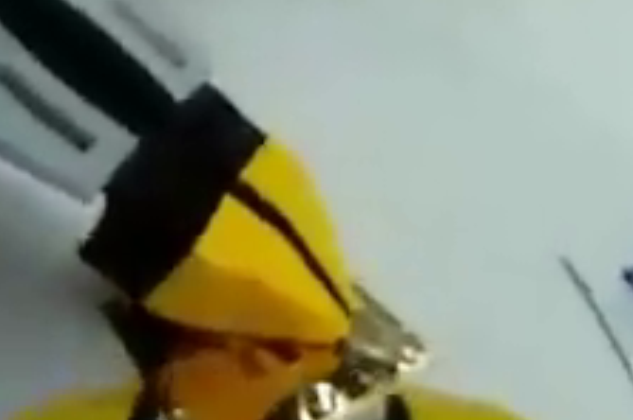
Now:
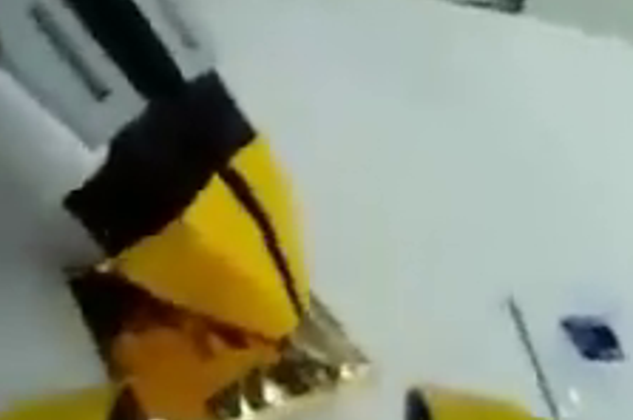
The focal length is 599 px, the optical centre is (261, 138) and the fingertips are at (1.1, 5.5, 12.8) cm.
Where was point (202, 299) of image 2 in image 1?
[242, 320]
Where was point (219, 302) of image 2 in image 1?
[261, 319]
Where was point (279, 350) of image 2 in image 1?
[337, 354]
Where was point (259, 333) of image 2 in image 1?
[311, 341]
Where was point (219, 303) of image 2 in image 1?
[260, 321]
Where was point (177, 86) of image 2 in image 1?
[168, 112]
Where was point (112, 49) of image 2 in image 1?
[91, 93]
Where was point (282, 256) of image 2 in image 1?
[316, 260]
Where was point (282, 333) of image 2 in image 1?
[336, 336]
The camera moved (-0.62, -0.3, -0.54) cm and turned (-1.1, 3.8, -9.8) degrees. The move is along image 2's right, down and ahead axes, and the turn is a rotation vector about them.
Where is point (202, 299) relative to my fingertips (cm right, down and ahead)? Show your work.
Same point in image 1: (242, 320)
Lens distortion: small
With the camera's turn undone = (242, 320) rotated by (1.1, -3.8, 9.8) degrees = (173, 299)
Disparity in x = 173 - 202 = -29 px
Pixels from centre = 173 - 261 = -88 px
Depth = (focal length * move right - pixels from centre * move ahead) / disparity = (599 * (-0.62) - (-88) * (-0.54)) / (-29) = (-371.38 - 47.52) / (-29) = -418.9 / (-29) = 14.4 cm
Right of the camera = (x - centre x) * depth / focal length = (202 - 261) * 14.4 / 599 = -1.4 cm
Down from the camera = (y - centre y) * depth / focal length = (299 - 138) * 14.4 / 599 = 3.9 cm
From the fingertips = (right, down, depth) - fingertips = (-1.4, 3.9, 14.4) - (1.1, 5.5, 12.8) = (-2.5, -1.6, 1.6) cm
Would closing now pinch that exact spot? no
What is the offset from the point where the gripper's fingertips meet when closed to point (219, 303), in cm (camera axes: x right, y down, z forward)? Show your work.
Same point in image 1: (260, 321)
Lens distortion: small
With the camera's turn undone = (260, 321) rotated by (1.1, -3.8, 9.8) degrees = (190, 303)
Disparity in x = 190 - 219 = -29 px
Pixels from centre = 190 - 261 = -71 px
Depth = (focal length * move right - pixels from centre * move ahead) / disparity = (599 * (-0.62) - (-71) * (-0.54)) / (-29) = (-371.38 - 38.34) / (-29) = -409.72 / (-29) = 14.1 cm
Right of the camera = (x - centre x) * depth / focal length = (219 - 261) * 14.1 / 599 = -1.0 cm
Down from the camera = (y - centre y) * depth / focal length = (303 - 138) * 14.1 / 599 = 3.9 cm
From the fingertips = (right, down, depth) - fingertips = (-1.0, 3.9, 14.1) - (1.1, 5.5, 12.8) = (-2.1, -1.6, 1.3) cm
Would closing now pinch that exact spot? maybe
